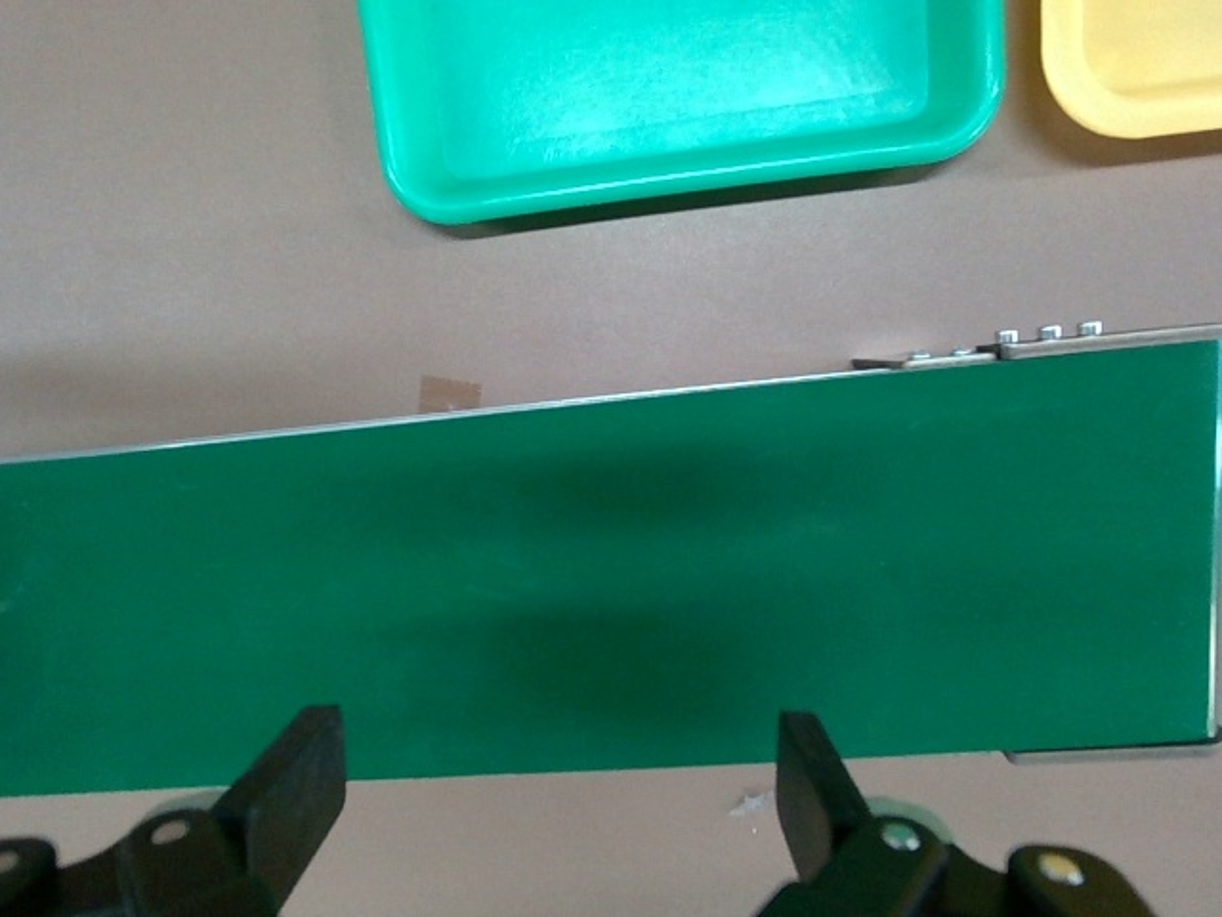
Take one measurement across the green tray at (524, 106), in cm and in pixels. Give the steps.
Actual size ~ 24.9 cm
Opposite edges: (375, 111), (993, 111)
Apparent size = 993 - 375 = 618 px
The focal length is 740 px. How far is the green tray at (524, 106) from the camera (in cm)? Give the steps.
Depth = focal length * actual size / apparent size = 740 * 24.9 / 618 = 29.8 cm
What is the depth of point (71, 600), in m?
0.307
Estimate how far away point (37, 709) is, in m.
0.318
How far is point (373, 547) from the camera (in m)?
0.291
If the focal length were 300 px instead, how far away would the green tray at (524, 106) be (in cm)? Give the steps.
Depth = focal length * actual size / apparent size = 300 * 24.9 / 618 = 12.1 cm
